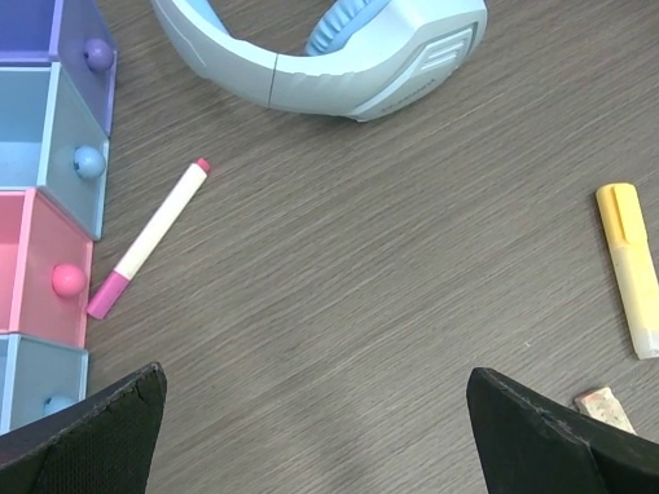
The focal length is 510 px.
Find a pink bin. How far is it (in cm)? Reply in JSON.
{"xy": [1, 259], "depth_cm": 31.5}
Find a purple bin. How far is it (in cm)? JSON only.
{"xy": [16, 32], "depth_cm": 33.8}
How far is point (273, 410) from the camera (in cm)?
30.6
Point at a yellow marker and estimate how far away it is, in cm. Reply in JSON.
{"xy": [618, 199], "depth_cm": 32.9}
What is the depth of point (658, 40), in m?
0.38
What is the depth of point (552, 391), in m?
0.31
